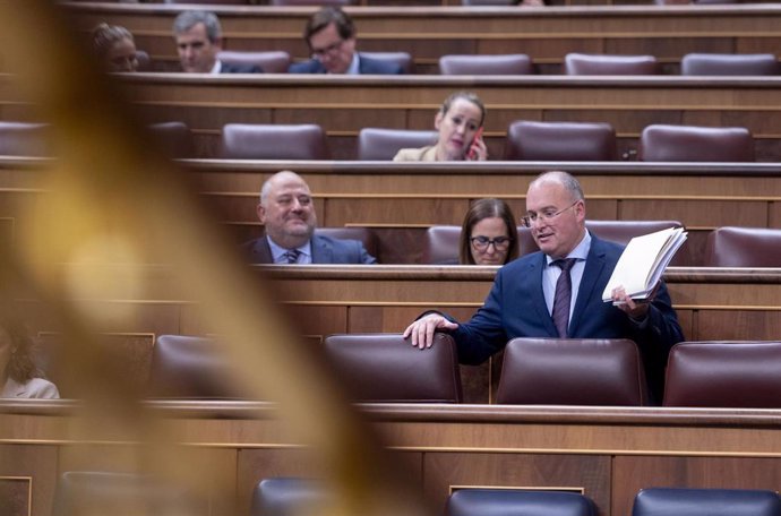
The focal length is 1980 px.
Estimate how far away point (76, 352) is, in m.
2.19
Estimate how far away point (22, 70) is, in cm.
218.4
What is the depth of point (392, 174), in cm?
647.9
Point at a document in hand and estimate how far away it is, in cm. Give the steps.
Location: (644, 263)
Edge pixels: (602, 300), (681, 228)
Span in pixels = sqrt((681 - 602)**2 + (300 - 228)**2) = 107 px
True span ~ 27.0 cm
Depth = focal length * true span / span in pixels = 1980 * 27.0 / 107 = 499.6 cm
